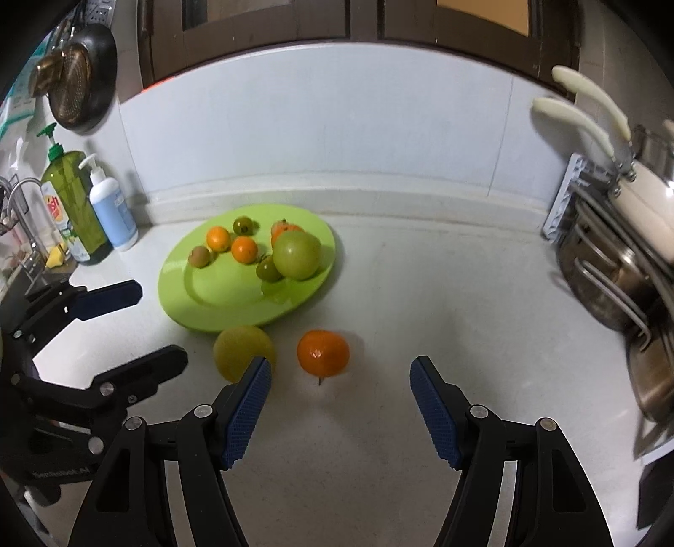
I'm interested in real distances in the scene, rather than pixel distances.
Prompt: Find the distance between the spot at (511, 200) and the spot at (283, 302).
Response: Close to 0.368 metres.

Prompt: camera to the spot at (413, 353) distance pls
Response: I'd estimate 0.219 metres.

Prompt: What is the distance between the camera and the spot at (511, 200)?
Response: Roughly 0.328 metres from the viewpoint.

